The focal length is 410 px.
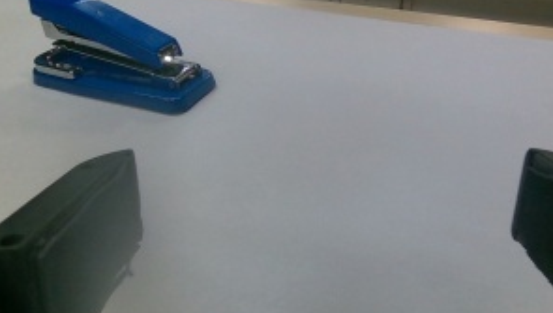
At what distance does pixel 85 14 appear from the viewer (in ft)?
0.869

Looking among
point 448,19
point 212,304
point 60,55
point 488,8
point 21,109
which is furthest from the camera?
point 488,8

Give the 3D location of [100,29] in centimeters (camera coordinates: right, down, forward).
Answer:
(-11.5, -8.3, 26.5)

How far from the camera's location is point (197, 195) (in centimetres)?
20.3

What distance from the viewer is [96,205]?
75mm

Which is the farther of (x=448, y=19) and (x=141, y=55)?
(x=448, y=19)

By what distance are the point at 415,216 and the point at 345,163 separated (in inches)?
1.86

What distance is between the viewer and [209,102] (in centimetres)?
27.4

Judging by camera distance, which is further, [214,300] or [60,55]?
[60,55]

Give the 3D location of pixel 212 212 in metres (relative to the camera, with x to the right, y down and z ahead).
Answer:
(-0.030, 0.026, 0.194)

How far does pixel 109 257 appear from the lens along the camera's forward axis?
81 mm

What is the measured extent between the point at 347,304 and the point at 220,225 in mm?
66

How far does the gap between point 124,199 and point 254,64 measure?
0.804 feet

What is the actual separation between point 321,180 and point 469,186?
74mm

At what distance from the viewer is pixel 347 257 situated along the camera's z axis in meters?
0.170

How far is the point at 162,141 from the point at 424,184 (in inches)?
5.80

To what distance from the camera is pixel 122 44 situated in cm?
26.2

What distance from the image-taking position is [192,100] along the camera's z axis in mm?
267

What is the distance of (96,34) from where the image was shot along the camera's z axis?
268 millimetres

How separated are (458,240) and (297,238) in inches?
2.74

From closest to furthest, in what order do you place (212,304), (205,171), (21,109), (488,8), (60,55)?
1. (212,304)
2. (205,171)
3. (21,109)
4. (60,55)
5. (488,8)

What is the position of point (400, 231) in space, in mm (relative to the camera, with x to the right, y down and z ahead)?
(55, 33, 180)

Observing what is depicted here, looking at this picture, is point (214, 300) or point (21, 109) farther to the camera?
point (21, 109)
